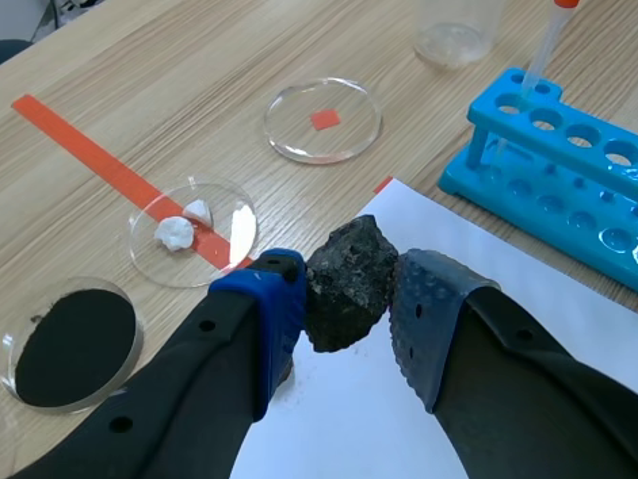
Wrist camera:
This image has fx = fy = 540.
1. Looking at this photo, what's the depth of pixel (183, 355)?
That's 91 mm.
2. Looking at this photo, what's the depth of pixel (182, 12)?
That's 521 mm.
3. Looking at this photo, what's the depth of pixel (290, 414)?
That's 289 mm.
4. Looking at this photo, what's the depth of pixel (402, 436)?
That's 280 mm.
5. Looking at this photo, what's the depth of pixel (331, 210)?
That's 372 mm.
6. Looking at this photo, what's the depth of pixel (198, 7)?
That's 526 mm.
